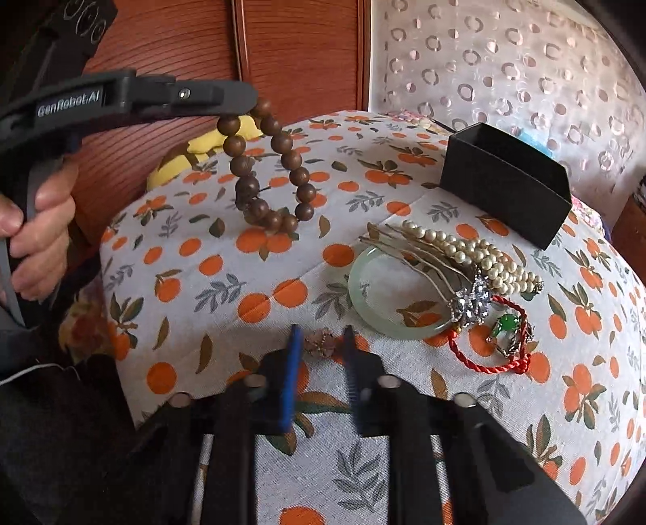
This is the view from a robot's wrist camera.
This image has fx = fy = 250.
(1) What depth does the camera see the surface at (x=405, y=386) at in cm?
Solution: 7.5
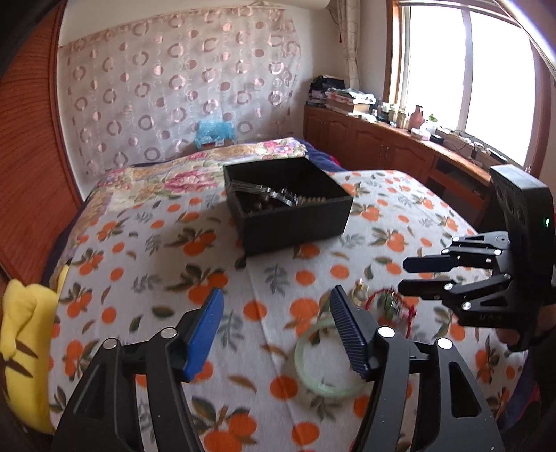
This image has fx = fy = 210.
(2) What depth does the camera see the surface at (x=255, y=205) at in cm?
Solution: 26.2
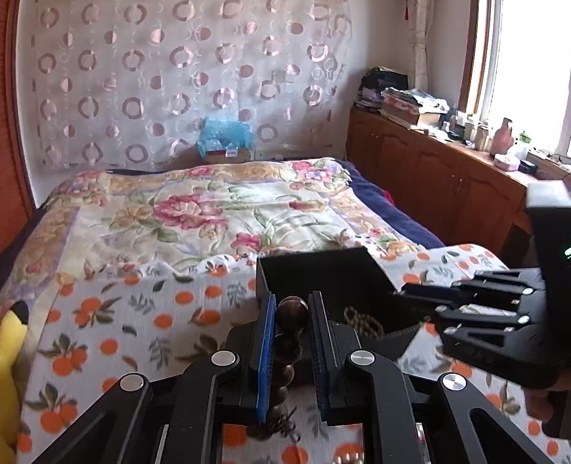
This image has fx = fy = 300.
(3) What depth does the camera see the surface at (x=143, y=252) at in cm?
Solution: 82.7
